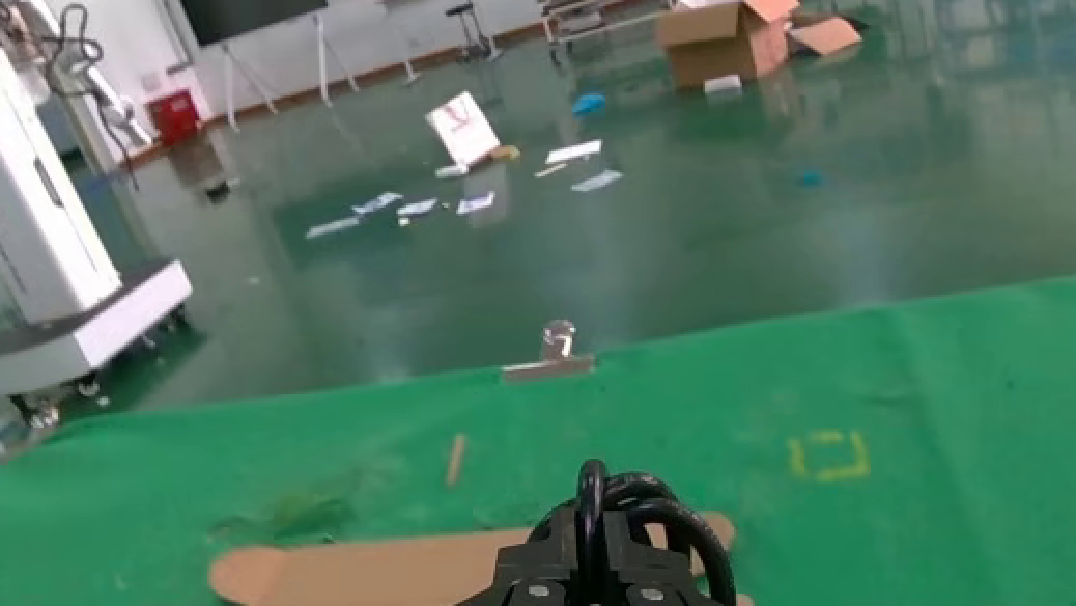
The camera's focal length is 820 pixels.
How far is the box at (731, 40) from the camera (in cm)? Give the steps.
Physical size ≈ 60.9 cm
Edges: (670, 57), (786, 25)
Apparent size = √((786 − 670)² + (57 − 25)²) = 120 px
Depth = focal length × physical size / apparent size = 820 × 60.9 / 120 = 416.1 cm
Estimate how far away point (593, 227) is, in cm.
311.0
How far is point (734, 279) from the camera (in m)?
2.448
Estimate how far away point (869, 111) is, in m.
3.506
